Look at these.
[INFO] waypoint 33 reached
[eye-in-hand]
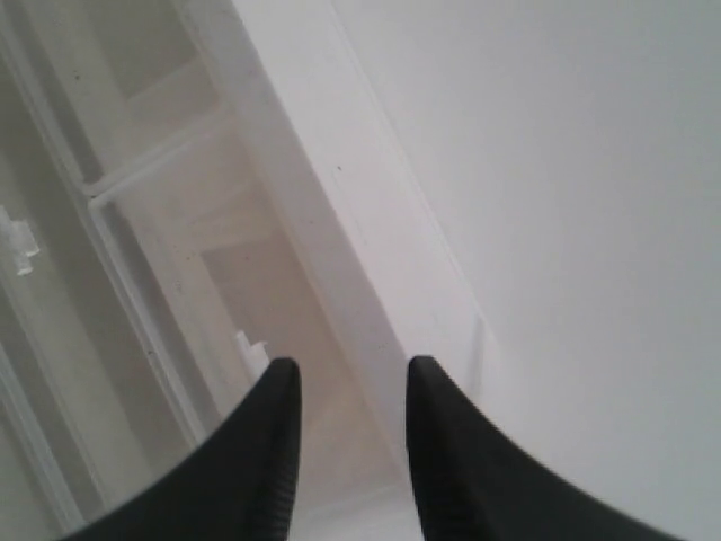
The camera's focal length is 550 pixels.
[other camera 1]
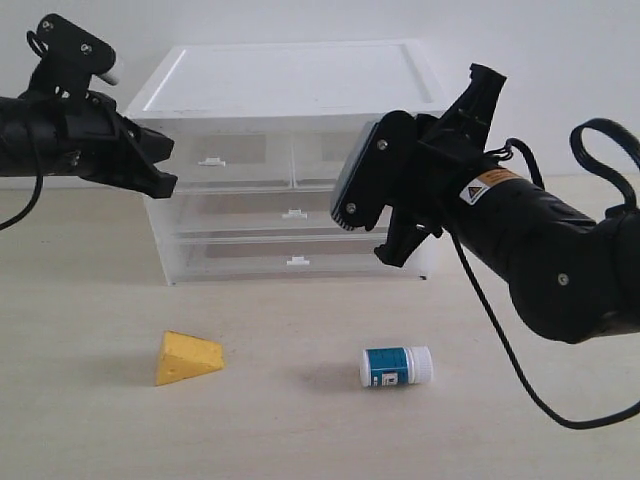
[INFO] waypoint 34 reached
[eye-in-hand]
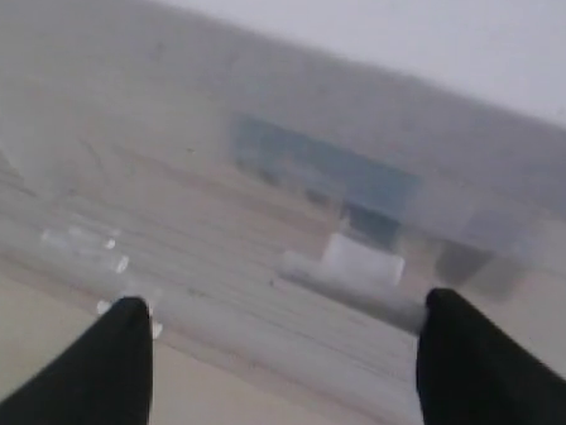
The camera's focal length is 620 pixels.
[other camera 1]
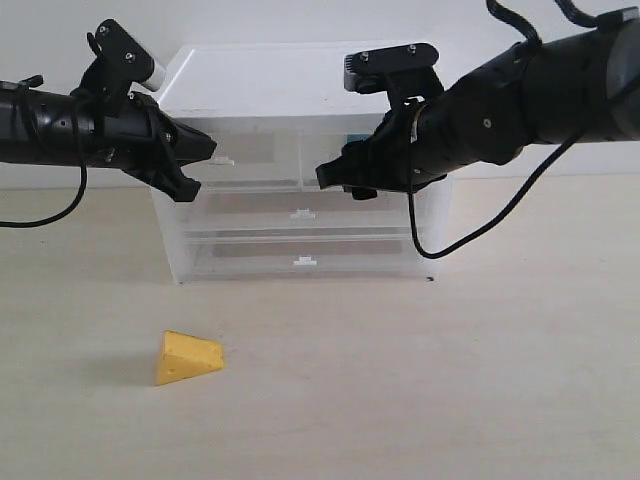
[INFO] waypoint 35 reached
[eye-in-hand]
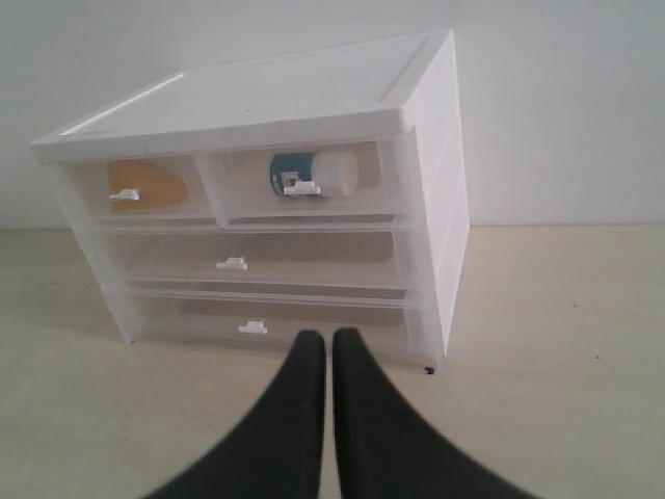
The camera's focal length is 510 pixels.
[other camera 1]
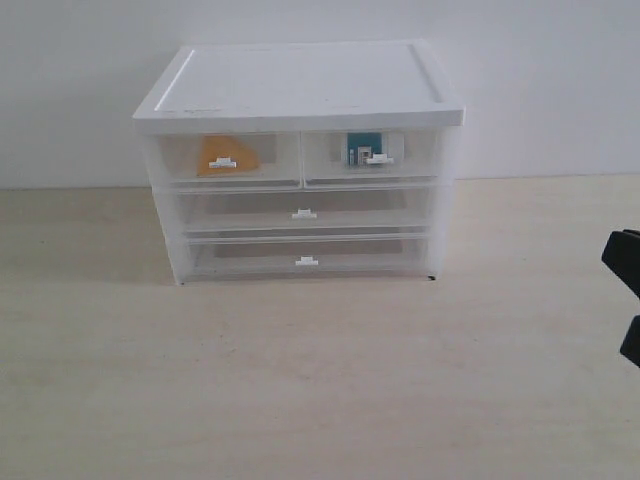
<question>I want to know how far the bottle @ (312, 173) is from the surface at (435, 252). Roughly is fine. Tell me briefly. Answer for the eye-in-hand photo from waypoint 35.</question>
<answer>12 cm</answer>
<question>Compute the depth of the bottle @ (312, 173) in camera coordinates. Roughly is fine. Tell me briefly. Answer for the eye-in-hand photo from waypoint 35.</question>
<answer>About 40 cm.</answer>
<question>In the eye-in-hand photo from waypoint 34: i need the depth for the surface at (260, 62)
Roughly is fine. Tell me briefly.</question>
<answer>About 9 cm.</answer>
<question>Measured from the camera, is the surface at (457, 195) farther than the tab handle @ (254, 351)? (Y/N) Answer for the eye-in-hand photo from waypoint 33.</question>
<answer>Y.</answer>
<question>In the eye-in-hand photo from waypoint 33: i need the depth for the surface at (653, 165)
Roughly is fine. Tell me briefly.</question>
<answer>Roughly 37 cm.</answer>
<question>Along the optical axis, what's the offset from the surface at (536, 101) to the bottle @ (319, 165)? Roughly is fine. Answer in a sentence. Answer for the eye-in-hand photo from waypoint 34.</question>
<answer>Depth difference is 3 cm.</answer>
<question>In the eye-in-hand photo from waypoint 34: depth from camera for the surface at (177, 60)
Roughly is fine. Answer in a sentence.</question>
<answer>The depth is 9 cm.</answer>
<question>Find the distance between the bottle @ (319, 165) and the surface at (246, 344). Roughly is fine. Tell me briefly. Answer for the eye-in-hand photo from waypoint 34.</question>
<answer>About 17 cm apart.</answer>
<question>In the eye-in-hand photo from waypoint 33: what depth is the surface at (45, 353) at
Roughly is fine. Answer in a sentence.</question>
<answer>The camera is 24 cm from the surface at (45, 353).</answer>
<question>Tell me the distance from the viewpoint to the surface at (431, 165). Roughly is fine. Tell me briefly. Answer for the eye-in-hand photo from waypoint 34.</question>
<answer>Roughly 9 cm from the viewpoint.</answer>
